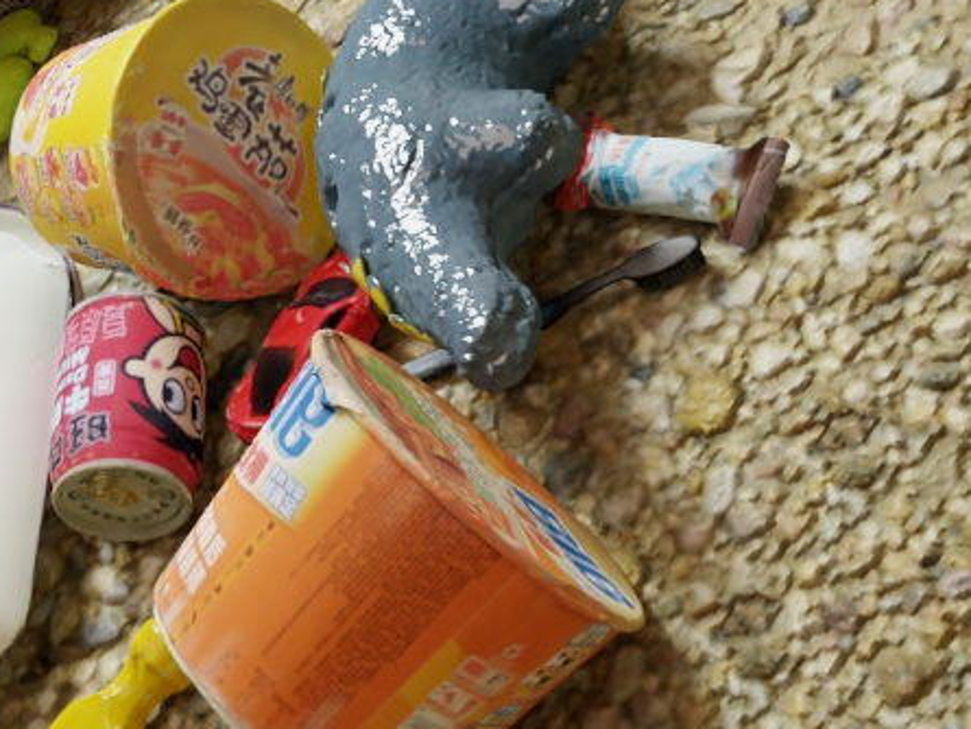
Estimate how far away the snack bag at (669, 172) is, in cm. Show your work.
Endpoints: (579, 158), (773, 197)
Real size: about 8.0 cm
Apparent size = sqrt((773 - 579)^2 + (197 - 158)^2) = 198 px
Focal length: about 2000 px
Depth = focal length * real size / apparent size = 2000 * 8.0 / 198 = 80.8 cm
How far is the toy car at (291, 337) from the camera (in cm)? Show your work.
Endpoints: (225, 420), (366, 289)
Real size: about 8.2 cm
Apparent size = sqrt((366 - 225)^2 + (420 - 289)^2) = 192 px
Depth = focal length * real size / apparent size = 2000 * 8.2 / 192 = 85.4 cm
